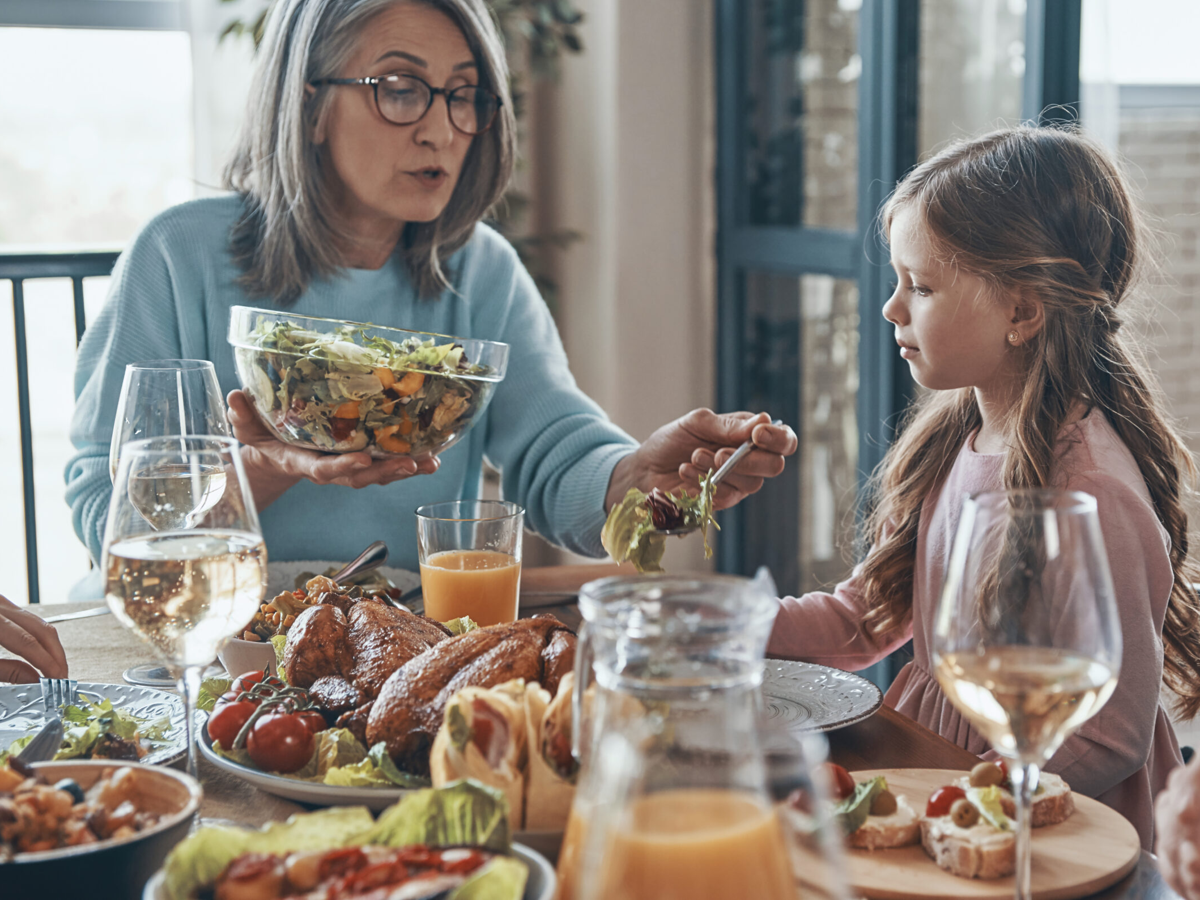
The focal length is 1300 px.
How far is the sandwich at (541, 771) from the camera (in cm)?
74.2
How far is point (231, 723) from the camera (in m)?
0.916
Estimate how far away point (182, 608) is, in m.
0.781
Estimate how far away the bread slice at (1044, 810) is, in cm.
82.4
